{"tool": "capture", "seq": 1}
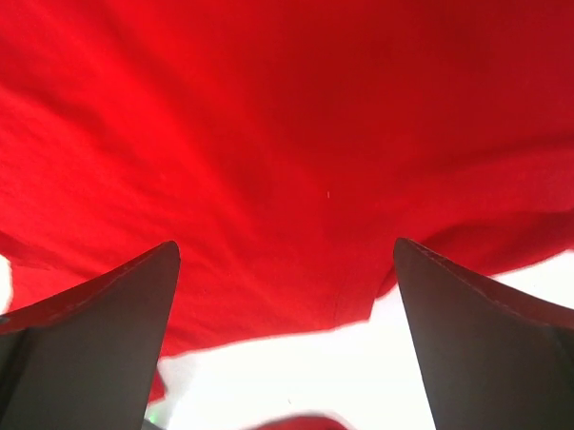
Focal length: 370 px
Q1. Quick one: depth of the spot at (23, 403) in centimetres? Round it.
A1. about 6cm

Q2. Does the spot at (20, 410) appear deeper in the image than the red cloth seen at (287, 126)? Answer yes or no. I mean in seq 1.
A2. no

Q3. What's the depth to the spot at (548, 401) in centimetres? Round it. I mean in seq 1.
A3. about 6cm

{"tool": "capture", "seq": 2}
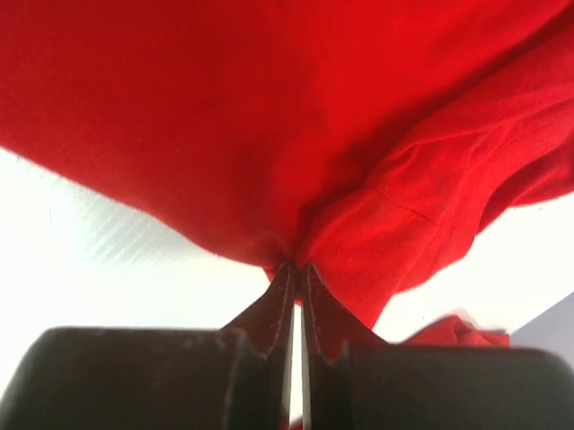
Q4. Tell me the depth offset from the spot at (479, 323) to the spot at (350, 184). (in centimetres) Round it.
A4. about -21cm

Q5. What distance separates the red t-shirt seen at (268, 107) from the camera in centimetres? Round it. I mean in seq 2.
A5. about 12cm

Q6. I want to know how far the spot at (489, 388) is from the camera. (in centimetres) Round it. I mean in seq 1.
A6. about 8cm

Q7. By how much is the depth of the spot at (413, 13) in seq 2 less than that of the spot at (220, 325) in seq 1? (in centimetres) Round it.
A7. 16cm

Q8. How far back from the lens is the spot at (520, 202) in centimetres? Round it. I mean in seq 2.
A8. about 20cm

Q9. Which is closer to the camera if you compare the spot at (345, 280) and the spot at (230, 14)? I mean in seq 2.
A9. the spot at (230, 14)

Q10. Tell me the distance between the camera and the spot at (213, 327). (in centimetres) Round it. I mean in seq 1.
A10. about 27cm

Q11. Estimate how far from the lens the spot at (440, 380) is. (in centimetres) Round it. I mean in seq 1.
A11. about 11cm

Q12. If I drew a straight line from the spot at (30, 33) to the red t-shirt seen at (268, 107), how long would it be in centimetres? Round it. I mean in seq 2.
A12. about 6cm

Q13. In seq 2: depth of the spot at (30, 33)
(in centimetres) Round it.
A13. about 9cm

